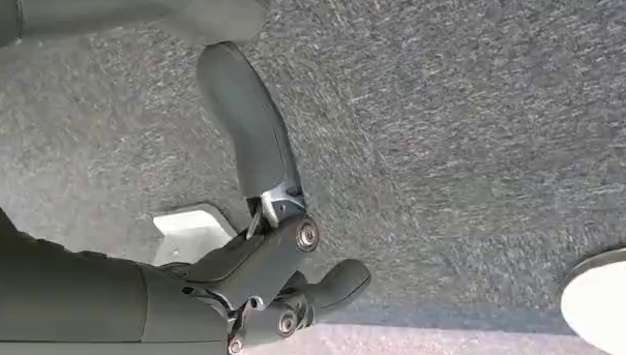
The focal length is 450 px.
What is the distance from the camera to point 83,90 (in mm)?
1064

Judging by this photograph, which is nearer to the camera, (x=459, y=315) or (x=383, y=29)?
(x=383, y=29)

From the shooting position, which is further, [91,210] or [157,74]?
[91,210]

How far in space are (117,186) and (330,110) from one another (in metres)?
0.82

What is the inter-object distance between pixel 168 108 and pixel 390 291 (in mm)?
700

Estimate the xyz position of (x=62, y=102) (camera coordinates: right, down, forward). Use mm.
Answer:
(-648, -193, 1121)

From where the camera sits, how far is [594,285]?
0.84 meters

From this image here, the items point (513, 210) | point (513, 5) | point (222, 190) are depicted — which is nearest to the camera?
point (513, 5)

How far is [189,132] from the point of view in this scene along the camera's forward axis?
104.9 cm

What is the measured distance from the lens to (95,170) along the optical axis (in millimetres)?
1279

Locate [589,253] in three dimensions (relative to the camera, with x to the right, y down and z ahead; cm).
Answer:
(50.4, 14.0, 84.6)

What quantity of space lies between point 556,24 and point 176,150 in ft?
2.74

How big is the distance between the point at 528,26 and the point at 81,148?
1.12 meters

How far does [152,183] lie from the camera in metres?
1.24

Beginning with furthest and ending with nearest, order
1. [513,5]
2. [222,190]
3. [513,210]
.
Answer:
[222,190] → [513,210] → [513,5]

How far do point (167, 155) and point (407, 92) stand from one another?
2.202ft

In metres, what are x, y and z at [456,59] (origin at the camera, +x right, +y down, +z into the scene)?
(0.202, -0.167, 0.664)

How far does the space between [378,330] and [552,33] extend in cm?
90.2

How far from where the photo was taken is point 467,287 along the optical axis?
3.372 ft

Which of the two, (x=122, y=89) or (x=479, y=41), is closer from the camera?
(x=479, y=41)

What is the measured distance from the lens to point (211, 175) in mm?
1143

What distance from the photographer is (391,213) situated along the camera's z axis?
92.6 cm

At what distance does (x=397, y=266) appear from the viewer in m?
1.05
